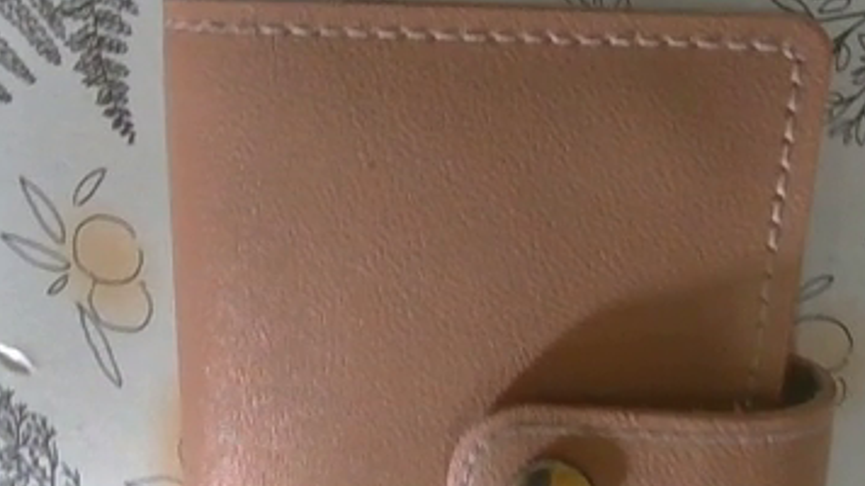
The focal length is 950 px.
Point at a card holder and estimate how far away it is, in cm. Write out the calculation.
Location: (487, 241)
Endpoints: (183, 399), (832, 390)
Apparent size = √((832 - 183)² + (399 - 390)²) = 649 px
True size ≈ 7.8 cm
Depth = focal length × true size / apparent size = 950 × 7.8 / 649 = 11.4 cm
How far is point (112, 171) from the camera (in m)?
0.132
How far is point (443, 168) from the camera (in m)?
0.102
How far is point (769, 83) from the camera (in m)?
0.099
